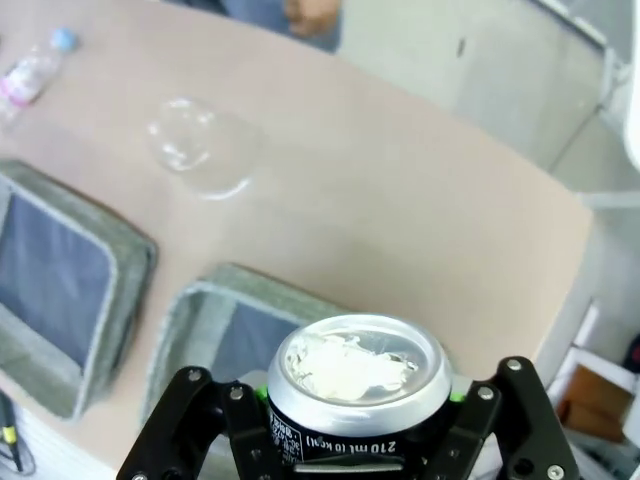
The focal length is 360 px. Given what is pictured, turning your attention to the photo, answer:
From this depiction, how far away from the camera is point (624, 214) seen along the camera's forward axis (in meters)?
1.236

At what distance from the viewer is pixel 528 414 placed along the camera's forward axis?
0.084m

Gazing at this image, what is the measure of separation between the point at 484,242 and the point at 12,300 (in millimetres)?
593

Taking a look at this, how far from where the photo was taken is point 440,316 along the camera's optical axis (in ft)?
1.215

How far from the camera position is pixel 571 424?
1197mm

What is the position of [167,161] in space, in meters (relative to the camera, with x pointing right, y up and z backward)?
(-0.159, 0.091, -0.359)

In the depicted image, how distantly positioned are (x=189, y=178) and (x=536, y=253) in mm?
387

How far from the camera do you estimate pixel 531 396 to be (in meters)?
0.091

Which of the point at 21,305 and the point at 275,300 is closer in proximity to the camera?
the point at 275,300

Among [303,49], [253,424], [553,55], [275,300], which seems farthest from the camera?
[553,55]

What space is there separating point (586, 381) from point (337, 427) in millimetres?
1662

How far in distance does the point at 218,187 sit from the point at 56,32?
30.1 cm

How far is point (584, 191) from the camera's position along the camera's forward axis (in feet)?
4.041

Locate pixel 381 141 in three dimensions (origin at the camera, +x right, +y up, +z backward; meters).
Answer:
(0.063, 0.107, -0.358)

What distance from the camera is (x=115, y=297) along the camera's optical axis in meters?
0.296

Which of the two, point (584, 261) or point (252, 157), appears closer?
point (252, 157)

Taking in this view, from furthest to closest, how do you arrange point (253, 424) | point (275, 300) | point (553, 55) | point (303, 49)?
point (553, 55), point (303, 49), point (275, 300), point (253, 424)

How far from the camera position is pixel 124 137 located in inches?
14.09

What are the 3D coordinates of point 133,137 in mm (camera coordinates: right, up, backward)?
(-203, 121, -358)

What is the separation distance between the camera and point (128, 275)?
31.3 cm

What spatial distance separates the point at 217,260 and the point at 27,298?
0.279 m

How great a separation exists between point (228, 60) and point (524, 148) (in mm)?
1257

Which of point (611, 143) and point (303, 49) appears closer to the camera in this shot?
point (303, 49)
